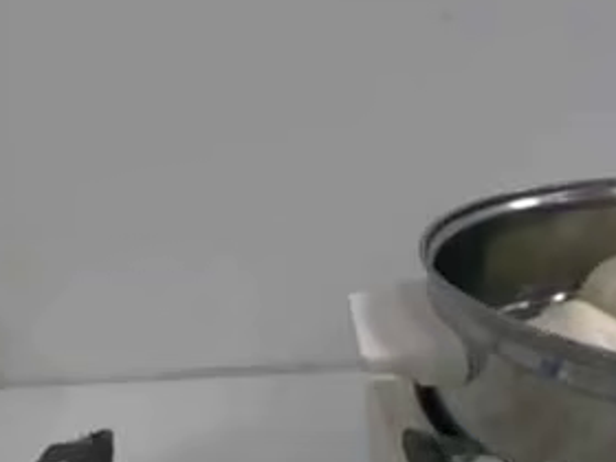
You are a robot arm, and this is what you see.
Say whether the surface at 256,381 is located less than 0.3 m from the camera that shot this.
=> no
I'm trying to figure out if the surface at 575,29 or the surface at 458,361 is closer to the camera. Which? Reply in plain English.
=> That would be the surface at 458,361.
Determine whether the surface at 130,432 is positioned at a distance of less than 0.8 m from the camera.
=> yes
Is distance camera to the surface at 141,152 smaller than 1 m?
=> yes
